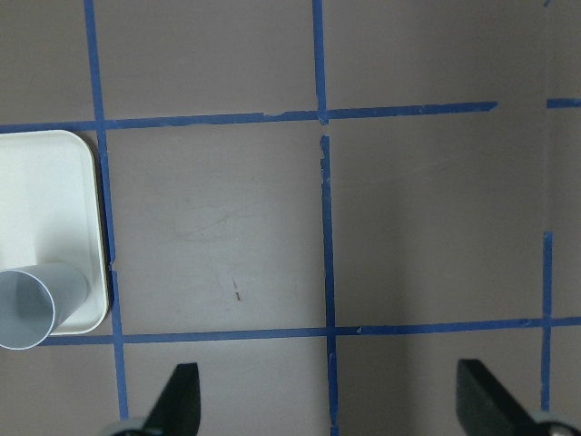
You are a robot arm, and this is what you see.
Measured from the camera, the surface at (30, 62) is 447 mm away.
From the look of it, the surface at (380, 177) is 455 mm from the camera.
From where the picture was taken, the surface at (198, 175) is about 457 mm away.
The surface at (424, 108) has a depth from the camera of 447 mm.
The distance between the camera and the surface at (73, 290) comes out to 432 mm.
